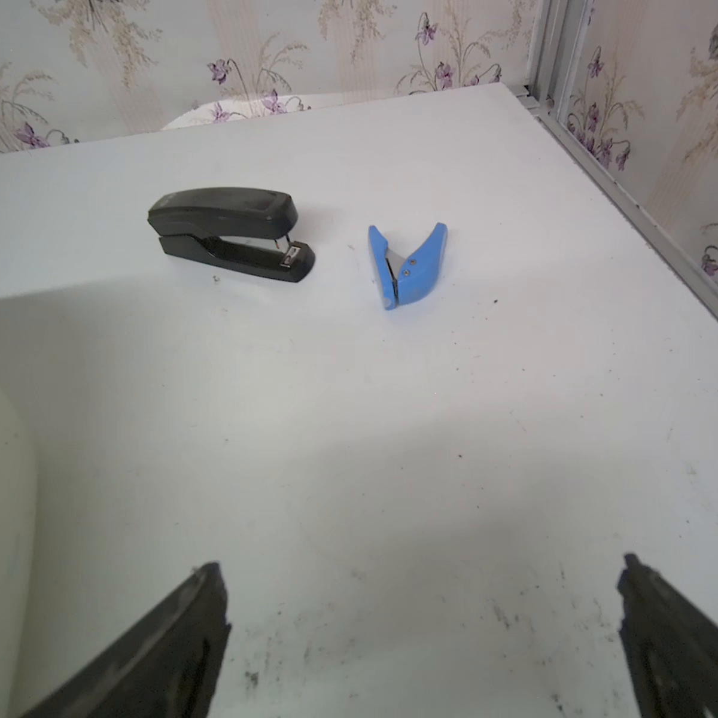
Q: Up or down relative to the camera picture to get the arm pointing at the blue clip at (x=406, y=277)?
A: up
Q: Quick check: fingertips to the black stapler at (x=227, y=228), along the approach axis, how far? In inches, please.
A: 7.6 inches
Q: Along the line the hand is pointing, how far ahead of the fingertips does the blue clip at (x=406, y=277) lie? In inches, please.
A: 6.8 inches
Q: The black stapler at (x=227, y=228), left or right of the fingertips, and how much? In inches, please.
A: left 4.6 inches
